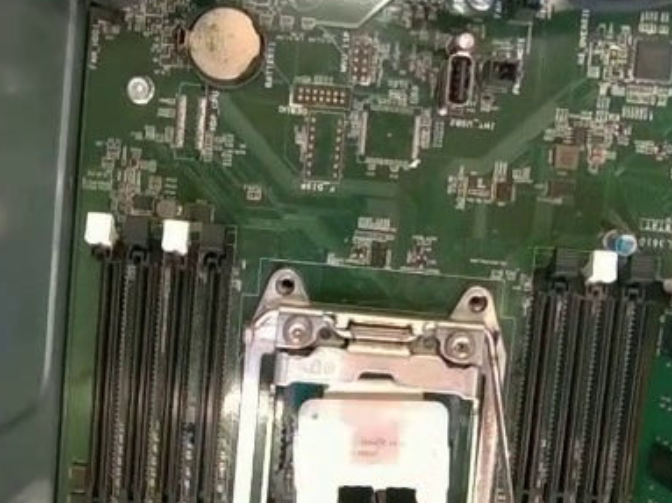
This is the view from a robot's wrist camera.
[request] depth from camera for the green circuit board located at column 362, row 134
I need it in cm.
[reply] The depth is 20.0 cm.
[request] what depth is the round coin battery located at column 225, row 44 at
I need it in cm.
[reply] The round coin battery located at column 225, row 44 sits about 19.2 cm away.
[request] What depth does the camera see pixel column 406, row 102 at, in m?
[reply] The camera is 0.200 m from pixel column 406, row 102.
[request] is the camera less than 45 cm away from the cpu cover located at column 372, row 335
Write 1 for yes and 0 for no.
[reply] 1
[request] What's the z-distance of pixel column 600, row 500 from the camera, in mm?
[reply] Approximately 203 mm.
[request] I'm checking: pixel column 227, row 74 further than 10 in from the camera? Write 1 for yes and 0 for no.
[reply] 0
